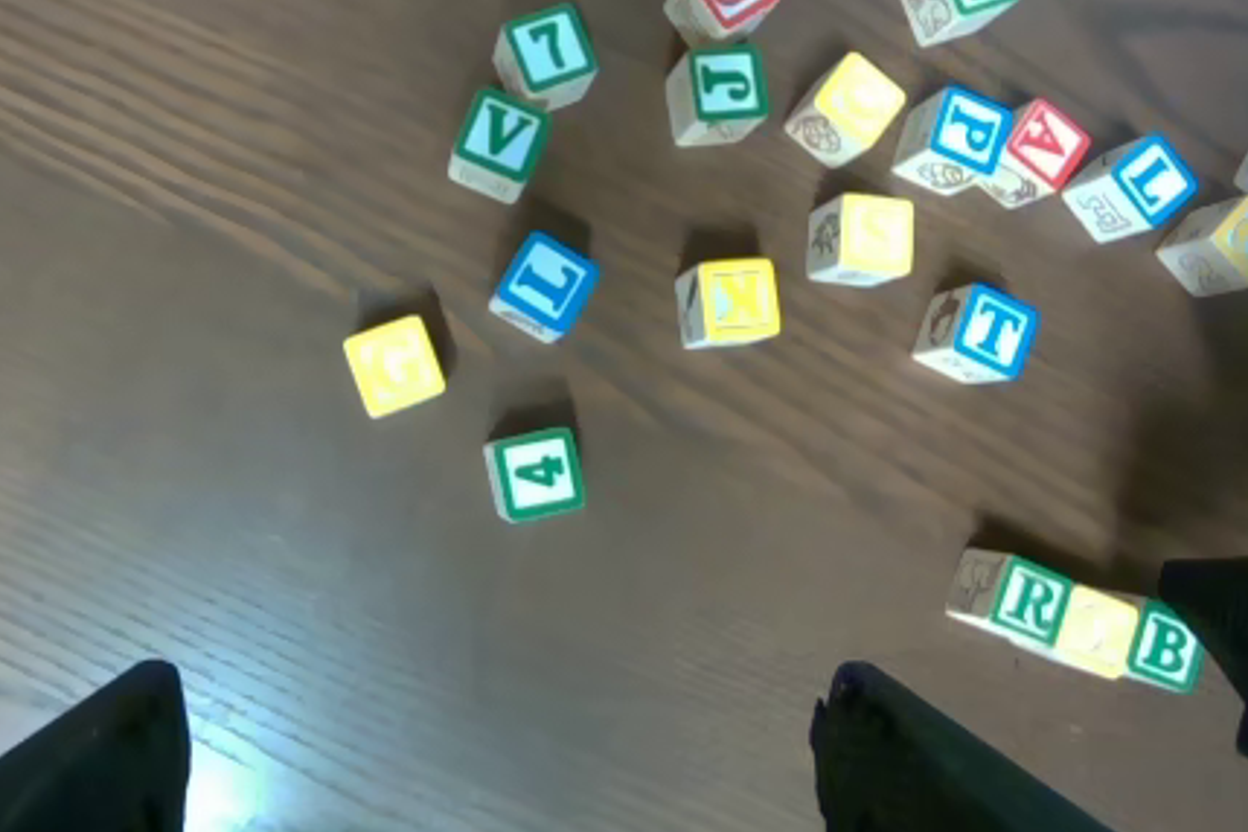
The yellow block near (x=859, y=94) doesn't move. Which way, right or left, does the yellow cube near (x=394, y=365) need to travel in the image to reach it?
right
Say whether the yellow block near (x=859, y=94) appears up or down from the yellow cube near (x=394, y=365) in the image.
up
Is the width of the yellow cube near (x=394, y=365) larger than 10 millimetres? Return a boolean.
true
